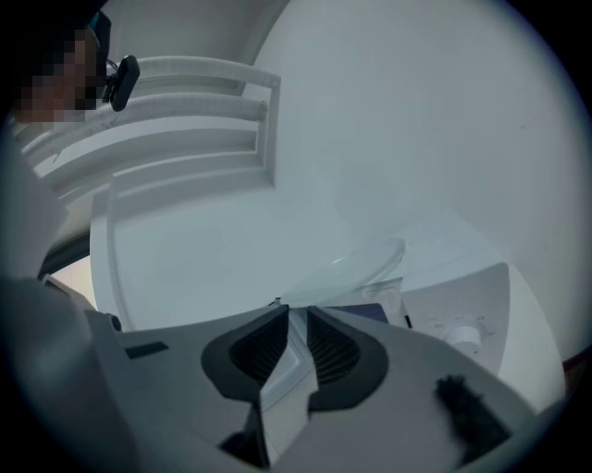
Measured in 3D, the distance from the spot at (399,153) to the spot at (270,209) is 67.4 centimetres.
The depth offset of the spot at (179,244) relative to the spot at (391,172) is 14.0 centimetres.
Measured from the camera, the spot at (270,209) is 80.9 centimetres away.
Of the spot at (245,136) and the spot at (316,129), the lower depth value goes to the spot at (316,129).
The distance from the camera to the spot at (399,153) is 32.8 centimetres.
The distance from the camera to the spot at (352,299) is 18.1 centimetres.
The Euclidean distance from the spot at (316,129) to the spot at (179,244) measures 78.1 centimetres.
